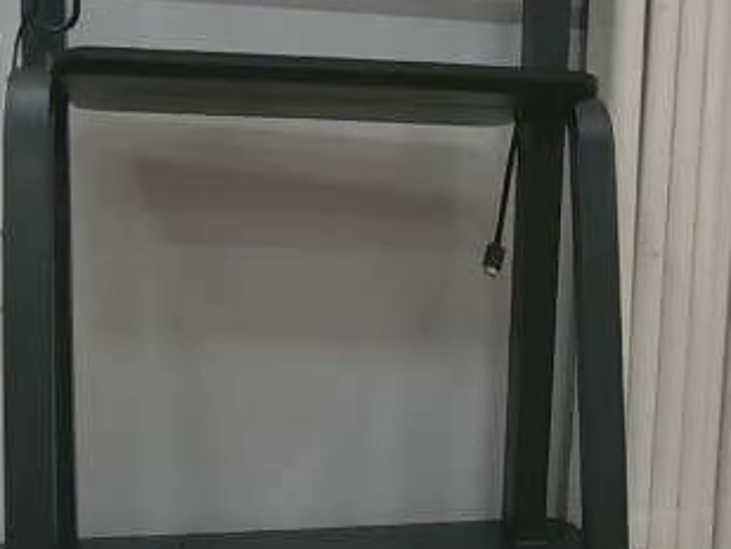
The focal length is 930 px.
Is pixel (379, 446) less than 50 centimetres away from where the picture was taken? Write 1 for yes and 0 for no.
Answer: 0
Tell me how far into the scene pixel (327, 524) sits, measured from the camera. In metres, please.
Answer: It's roughly 1.143 metres from the lens.
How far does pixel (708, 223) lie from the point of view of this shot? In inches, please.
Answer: 42.3 inches from the camera.
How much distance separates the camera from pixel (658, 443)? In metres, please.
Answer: 1.072 metres, roughly.
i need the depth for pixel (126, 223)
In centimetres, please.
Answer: It's about 106.1 centimetres away.
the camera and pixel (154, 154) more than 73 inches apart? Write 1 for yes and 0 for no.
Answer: 0
